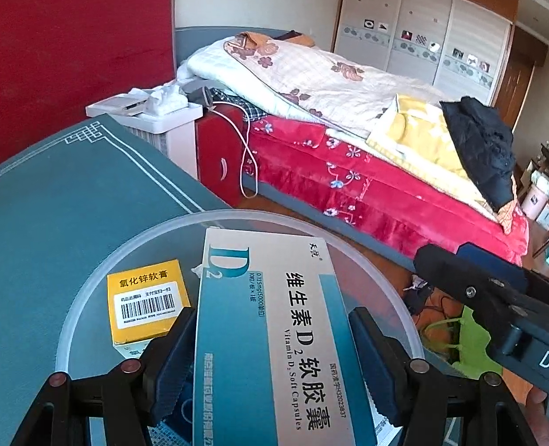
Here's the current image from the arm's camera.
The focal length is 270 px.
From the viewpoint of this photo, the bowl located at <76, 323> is 4.9 in away.
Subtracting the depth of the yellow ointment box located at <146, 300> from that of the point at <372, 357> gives -1.6 in.
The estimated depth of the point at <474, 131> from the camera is 35.9 in.
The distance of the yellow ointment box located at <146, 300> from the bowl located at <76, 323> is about 2.3 in.
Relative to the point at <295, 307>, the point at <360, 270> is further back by 3.2 in.
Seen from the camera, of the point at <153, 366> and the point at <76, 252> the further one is the point at <76, 252>.
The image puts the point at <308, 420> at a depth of 2.9 in.
